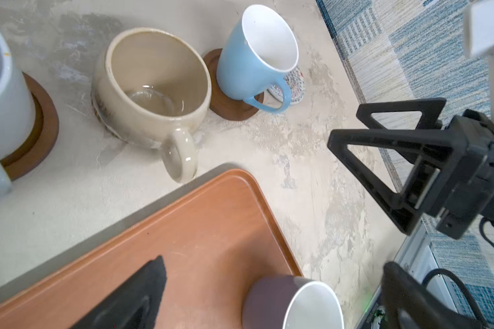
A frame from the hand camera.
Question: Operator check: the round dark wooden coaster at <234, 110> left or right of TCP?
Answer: Left

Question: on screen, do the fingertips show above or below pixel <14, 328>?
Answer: Above

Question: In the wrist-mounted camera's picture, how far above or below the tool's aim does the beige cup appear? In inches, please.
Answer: Up: 1 inch

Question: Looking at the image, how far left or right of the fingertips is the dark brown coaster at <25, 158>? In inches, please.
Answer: Left: 8 inches

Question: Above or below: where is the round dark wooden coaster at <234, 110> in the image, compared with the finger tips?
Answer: Above

